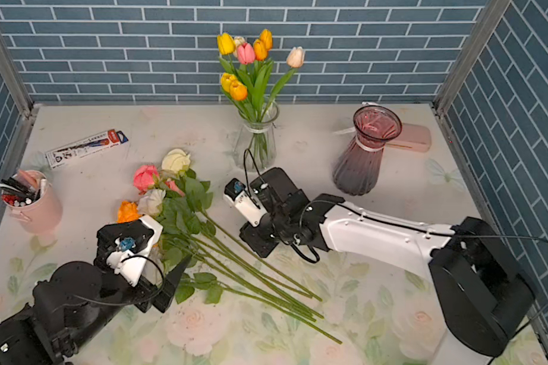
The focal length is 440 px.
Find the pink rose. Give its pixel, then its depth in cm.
(143, 178), 100.1 cm
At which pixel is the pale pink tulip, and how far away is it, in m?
(295, 59), 0.935 m
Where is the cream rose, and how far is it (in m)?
(175, 159), 1.060 m
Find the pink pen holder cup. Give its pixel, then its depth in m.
(35, 201), 0.895 m
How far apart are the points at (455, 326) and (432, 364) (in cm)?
16.2
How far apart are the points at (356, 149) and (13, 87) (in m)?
0.908
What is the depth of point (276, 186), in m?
0.715
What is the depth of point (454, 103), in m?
1.238
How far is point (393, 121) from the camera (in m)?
0.926
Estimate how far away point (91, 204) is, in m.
1.021
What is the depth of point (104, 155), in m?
1.123
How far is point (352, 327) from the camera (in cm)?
85.2
